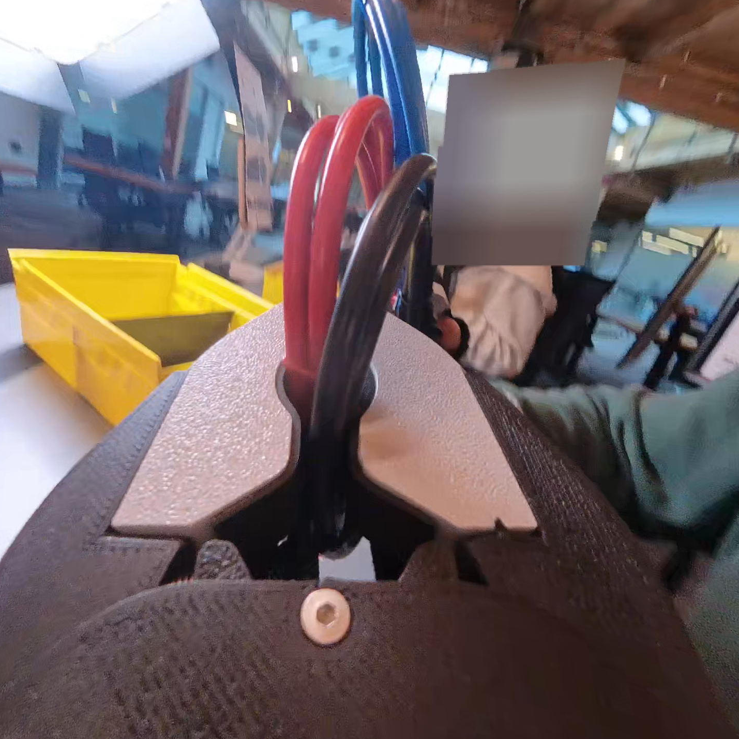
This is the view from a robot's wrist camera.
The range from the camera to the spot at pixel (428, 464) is eight centimetres.
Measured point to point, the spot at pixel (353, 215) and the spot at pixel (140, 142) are two hundred fifty-four centimetres apart.
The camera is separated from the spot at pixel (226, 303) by fifty-four centimetres.
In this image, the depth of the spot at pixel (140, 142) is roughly three hundred eighty-one centimetres.
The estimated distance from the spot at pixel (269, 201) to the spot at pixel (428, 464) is one hundred thirty-six centimetres.
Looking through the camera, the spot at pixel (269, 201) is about one hundred twenty-six centimetres away.
